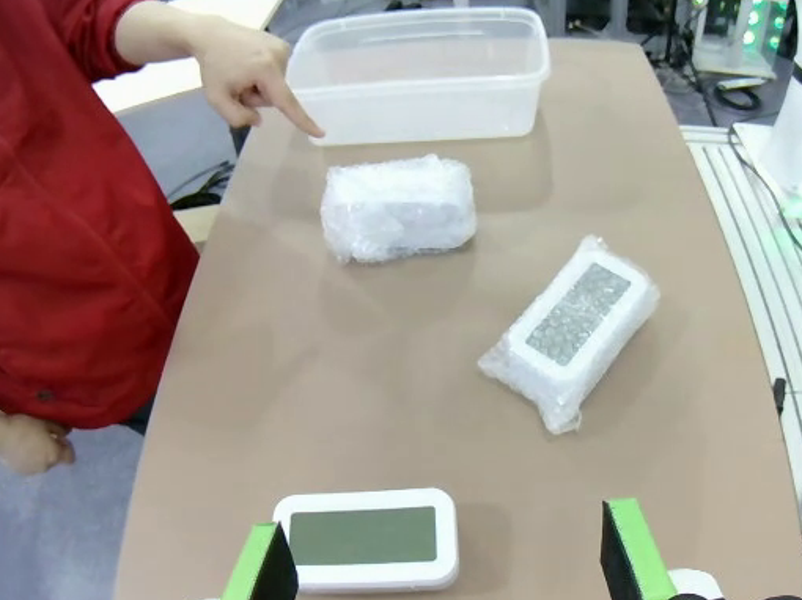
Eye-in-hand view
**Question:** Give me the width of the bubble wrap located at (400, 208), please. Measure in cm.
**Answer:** Approximately 9.9cm.

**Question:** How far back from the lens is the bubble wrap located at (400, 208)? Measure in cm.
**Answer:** Approximately 53.2cm.

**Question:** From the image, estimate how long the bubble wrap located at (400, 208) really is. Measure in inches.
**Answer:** Approximately 5.8in.

